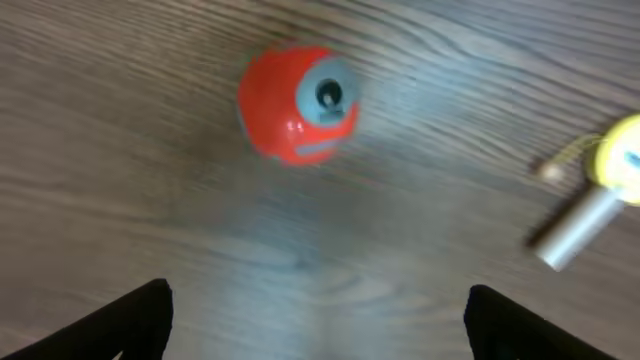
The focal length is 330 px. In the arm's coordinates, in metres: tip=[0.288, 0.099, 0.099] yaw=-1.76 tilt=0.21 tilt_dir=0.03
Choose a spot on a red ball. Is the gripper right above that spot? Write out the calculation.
Red ball: at (298, 102)
Spot straight below the gripper: (328, 191)
Gap right in the image ≈ -0.011 m
Gap up in the image ≈ 0.054 m
Image right, in the arm's axes = (cos(yaw), sin(yaw)) = (cos(-1.76), sin(-1.76)) = (-0.188, -0.982)
Image up, in the arm's axes = (-sin(yaw), cos(yaw)) = (0.982, -0.188)
Move = gap right × image right + gap up × image up = -0.011 × (-0.188, -0.982) + 0.054 × (0.982, -0.188) = (0.055, 0.001) m
Target = tip + move = (0.288, 0.099) + (0.055, 0.001) = (0.343, 0.100) m
Length of the move = √(0.055² + 0.001²) = 0.055 m
Lined up (within 0.02 m)? 0.055 ≥ 0.02, so no
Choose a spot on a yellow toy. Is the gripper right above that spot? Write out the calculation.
Yellow toy: at (600, 185)
Spot straight below the gripper: (328, 191)
Gap right in the image ≈ 0.156 m
Gap up in the image ≈ 0.010 m
Image right, in the arm's axes = (cos(yaw), sin(yaw)) = (cos(-1.76), sin(-1.76)) = (-0.188, -0.982)
Image up, in the arm's axes = (-sin(yaw), cos(yaw)) = (0.982, -0.188)
Move = gap right × image right + gap up × image up = 0.156 × (-0.188, -0.982) + 0.010 × (0.982, -0.188) = (-0.020, -0.155) m
Target = tip + move = (0.288, 0.099) + (-0.020, -0.155) = (0.268, -0.056) m
Length of the move = √((-0.020)² + (-0.155)²) = 0.156 m
Lined up (within 0.02 m)? 0.156 ≥ 0.02, so no
